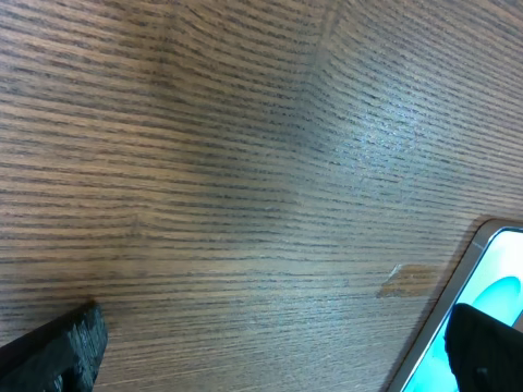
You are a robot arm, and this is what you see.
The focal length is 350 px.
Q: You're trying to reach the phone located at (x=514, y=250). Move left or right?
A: Right
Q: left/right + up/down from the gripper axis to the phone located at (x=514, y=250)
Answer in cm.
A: Right: 11.2 cm and down: 2.4 cm
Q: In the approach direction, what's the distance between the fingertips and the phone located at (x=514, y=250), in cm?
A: Approximately 6.7 cm
